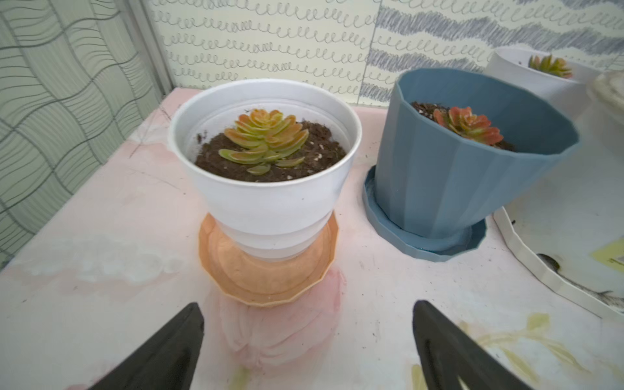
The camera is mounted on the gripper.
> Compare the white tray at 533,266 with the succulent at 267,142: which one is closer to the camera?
succulent
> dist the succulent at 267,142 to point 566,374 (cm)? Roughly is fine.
29
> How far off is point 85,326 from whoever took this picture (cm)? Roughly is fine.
17
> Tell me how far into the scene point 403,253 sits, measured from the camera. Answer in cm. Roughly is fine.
23
